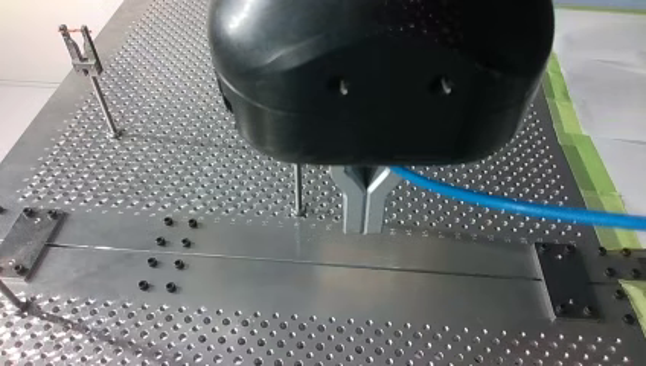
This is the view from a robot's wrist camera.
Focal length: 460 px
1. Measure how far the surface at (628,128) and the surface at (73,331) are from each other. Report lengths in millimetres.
It's about 808 millimetres.
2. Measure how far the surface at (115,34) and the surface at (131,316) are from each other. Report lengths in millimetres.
It's about 598 millimetres.
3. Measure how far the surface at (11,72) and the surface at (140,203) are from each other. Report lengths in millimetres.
It's about 1682 millimetres.
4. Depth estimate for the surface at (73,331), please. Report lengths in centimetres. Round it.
That's 47 centimetres.
